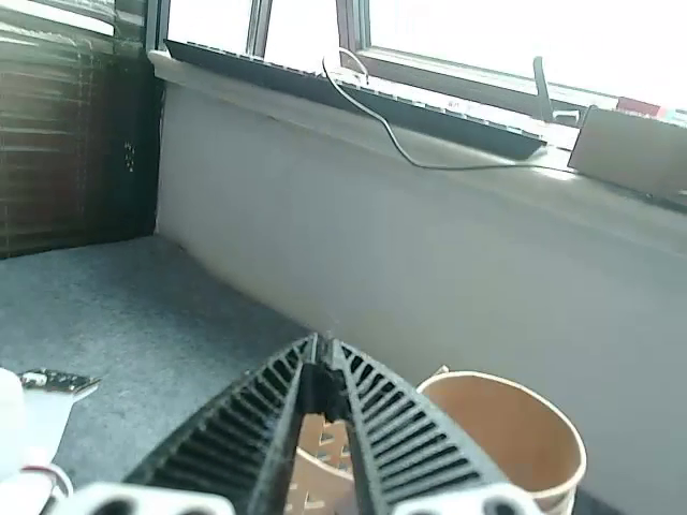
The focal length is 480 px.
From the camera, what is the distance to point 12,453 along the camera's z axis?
192mm

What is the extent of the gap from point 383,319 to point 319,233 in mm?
124

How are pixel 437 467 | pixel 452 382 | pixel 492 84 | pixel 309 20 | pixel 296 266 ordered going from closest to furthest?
pixel 437 467
pixel 452 382
pixel 296 266
pixel 492 84
pixel 309 20

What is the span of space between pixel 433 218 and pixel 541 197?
0.383 feet

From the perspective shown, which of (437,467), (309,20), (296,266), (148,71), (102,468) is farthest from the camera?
(309,20)

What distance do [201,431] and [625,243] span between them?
0.368m

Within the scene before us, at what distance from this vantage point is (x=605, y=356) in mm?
403

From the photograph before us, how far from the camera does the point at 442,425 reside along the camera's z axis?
0.303 ft

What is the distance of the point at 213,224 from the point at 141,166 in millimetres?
146

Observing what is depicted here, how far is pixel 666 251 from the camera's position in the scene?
0.340 m

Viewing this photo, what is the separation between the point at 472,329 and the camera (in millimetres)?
470

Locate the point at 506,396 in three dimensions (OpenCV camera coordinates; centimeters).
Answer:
(7.3, 6.7, 23.6)

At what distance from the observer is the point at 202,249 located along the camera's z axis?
70.2 cm

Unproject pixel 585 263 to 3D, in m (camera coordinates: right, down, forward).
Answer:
(0.186, 0.004, 0.394)

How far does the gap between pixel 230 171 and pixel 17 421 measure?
472 mm

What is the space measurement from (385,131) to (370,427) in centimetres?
36.6

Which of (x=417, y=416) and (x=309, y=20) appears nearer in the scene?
(x=417, y=416)

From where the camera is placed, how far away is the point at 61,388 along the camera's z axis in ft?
0.890

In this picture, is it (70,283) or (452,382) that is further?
(70,283)

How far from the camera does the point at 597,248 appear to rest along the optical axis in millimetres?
385

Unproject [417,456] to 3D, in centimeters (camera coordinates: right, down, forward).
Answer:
(1.1, 3.5, 8.6)

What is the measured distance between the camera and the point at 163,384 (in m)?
0.468

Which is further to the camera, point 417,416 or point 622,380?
point 622,380
